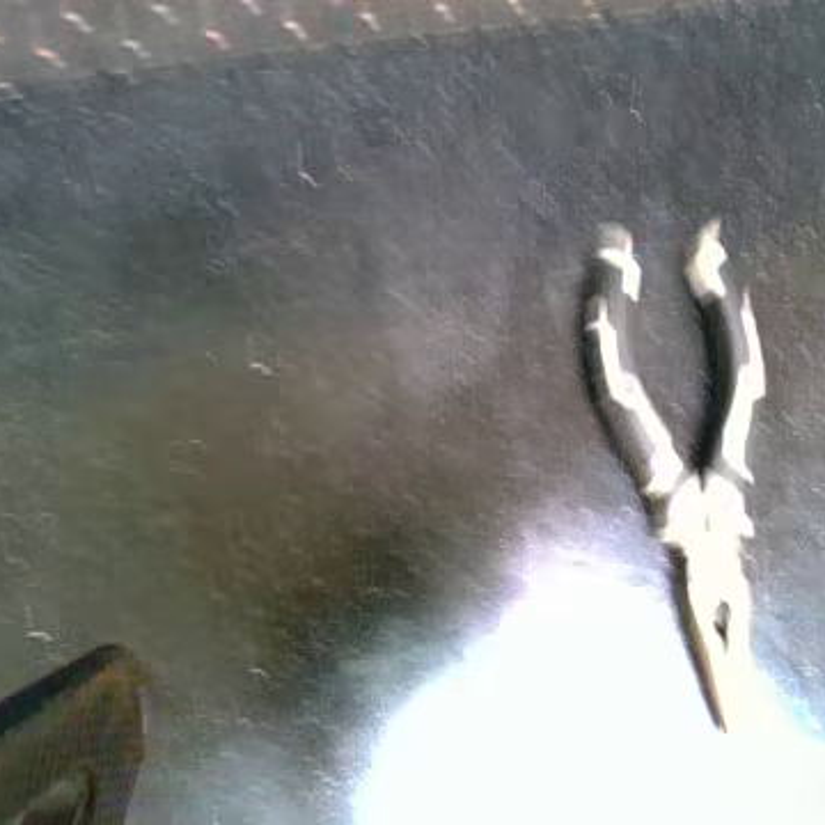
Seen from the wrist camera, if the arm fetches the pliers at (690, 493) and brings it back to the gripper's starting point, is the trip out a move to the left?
No

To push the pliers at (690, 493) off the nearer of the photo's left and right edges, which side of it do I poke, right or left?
Left

